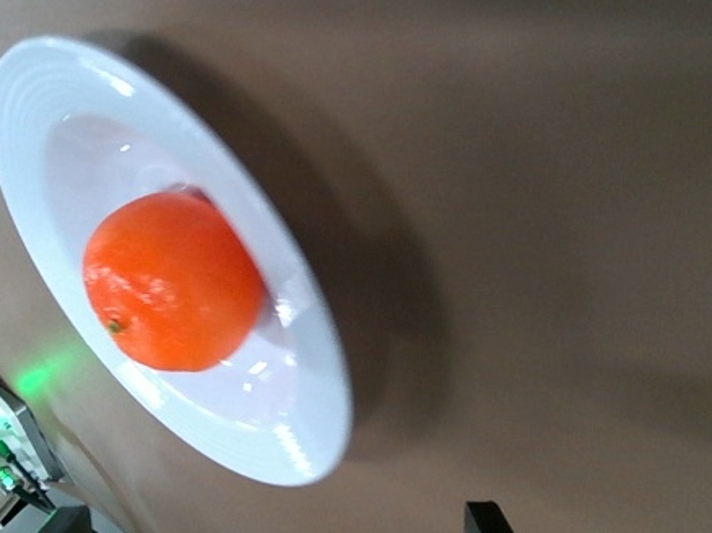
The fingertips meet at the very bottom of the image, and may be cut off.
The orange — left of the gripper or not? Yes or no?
yes
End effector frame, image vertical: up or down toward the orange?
up
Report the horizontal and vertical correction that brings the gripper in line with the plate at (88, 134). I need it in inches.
left: 3.4 inches and up: 4.4 inches
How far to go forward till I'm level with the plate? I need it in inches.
4.6 inches
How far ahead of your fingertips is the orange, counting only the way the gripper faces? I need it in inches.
2.9 inches
